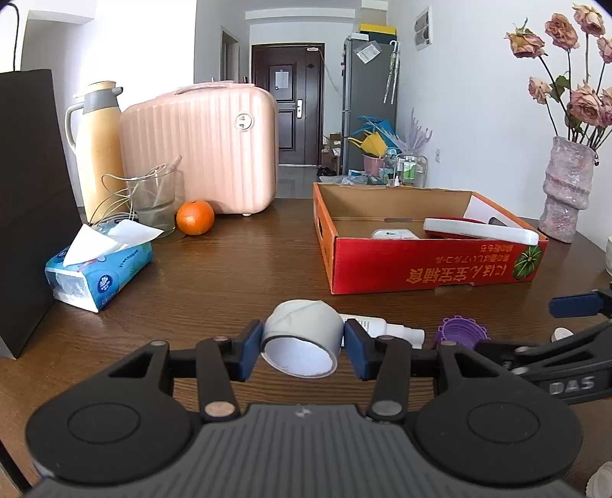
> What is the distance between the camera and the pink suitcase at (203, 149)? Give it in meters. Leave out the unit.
0.449
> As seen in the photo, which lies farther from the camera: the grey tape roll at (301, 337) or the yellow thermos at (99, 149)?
yellow thermos
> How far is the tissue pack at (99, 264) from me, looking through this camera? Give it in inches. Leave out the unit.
10.7
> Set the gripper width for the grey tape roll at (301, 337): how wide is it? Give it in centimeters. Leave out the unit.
3.9
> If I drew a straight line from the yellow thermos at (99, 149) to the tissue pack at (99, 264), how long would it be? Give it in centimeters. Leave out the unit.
34.1
